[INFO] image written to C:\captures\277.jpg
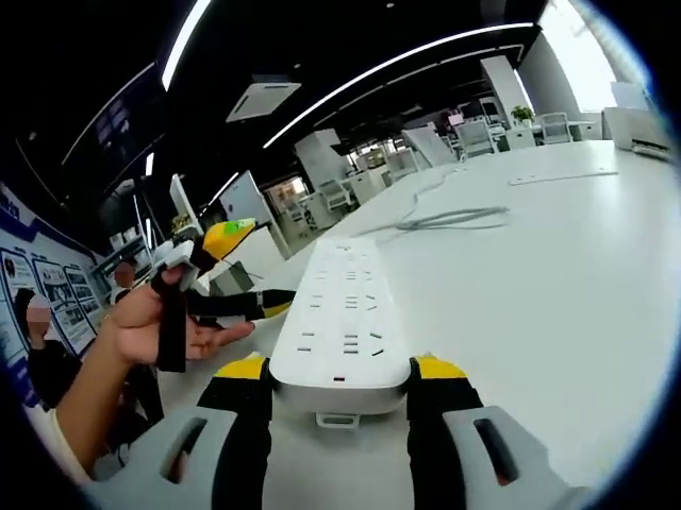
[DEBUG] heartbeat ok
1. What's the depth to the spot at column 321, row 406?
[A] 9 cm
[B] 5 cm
A
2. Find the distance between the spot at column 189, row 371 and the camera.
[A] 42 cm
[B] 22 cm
B
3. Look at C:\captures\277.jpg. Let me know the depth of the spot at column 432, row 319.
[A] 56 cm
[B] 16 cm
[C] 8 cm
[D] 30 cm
B
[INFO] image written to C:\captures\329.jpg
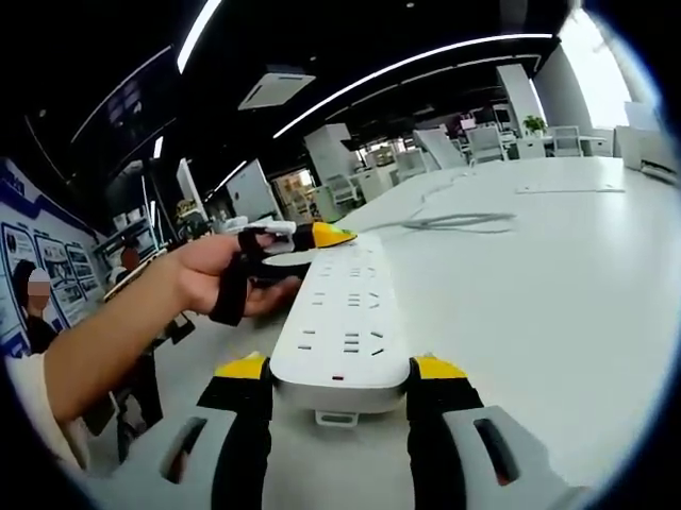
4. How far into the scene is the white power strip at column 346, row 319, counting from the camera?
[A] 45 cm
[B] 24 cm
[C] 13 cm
C
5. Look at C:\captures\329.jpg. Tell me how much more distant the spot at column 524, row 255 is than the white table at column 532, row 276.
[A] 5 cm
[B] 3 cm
B
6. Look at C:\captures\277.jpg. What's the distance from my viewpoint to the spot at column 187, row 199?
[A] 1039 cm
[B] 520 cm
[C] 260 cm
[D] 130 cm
C
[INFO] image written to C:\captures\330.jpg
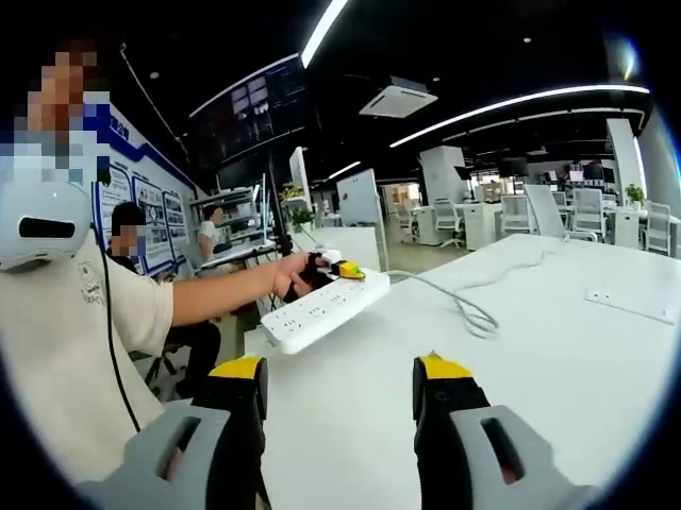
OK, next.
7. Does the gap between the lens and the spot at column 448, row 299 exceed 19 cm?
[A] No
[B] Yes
B
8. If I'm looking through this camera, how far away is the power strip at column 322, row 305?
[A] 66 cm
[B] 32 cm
B
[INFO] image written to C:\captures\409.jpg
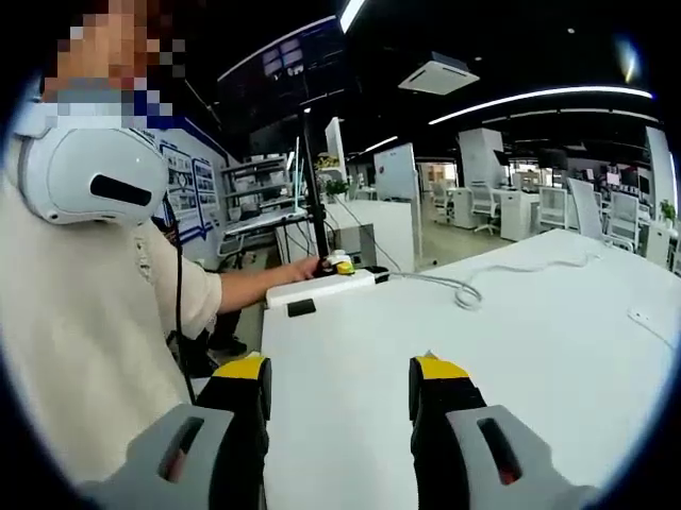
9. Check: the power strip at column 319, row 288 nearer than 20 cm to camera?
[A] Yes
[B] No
B
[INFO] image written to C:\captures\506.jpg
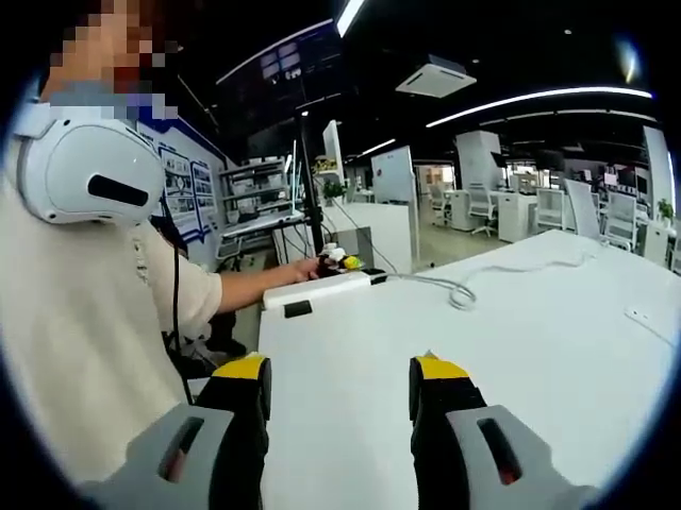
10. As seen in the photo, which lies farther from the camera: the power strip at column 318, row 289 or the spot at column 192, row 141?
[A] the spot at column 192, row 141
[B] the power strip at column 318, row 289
A
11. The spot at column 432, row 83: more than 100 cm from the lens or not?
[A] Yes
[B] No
A
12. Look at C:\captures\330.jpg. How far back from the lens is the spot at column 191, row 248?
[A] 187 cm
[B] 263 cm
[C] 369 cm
C
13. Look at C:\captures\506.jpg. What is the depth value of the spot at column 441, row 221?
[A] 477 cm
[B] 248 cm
A
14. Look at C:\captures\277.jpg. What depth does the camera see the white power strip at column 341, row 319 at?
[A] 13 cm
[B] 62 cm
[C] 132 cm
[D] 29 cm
A
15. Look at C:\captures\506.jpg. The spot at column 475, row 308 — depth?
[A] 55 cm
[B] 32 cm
B
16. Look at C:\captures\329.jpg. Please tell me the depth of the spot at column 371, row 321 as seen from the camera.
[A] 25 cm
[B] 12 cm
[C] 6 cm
B
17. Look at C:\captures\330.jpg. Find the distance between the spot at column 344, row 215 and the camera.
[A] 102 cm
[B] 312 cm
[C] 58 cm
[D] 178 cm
B
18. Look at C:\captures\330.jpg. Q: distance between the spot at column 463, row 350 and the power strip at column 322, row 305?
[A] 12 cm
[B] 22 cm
B
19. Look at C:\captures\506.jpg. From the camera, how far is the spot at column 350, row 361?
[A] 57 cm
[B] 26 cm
B
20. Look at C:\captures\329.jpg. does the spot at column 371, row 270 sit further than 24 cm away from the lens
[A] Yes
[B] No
B
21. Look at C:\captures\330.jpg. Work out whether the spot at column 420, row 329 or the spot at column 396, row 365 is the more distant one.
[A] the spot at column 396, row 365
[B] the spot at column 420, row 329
B
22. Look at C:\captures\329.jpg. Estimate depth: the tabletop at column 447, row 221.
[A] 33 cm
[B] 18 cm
A
